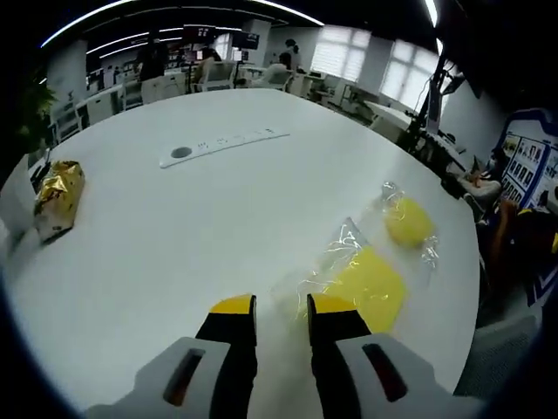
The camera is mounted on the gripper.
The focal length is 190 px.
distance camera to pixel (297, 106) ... 67.0 cm
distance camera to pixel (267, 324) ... 13.9 cm
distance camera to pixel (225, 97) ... 63.8 cm
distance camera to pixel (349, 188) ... 30.2 cm
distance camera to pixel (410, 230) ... 21.4 cm
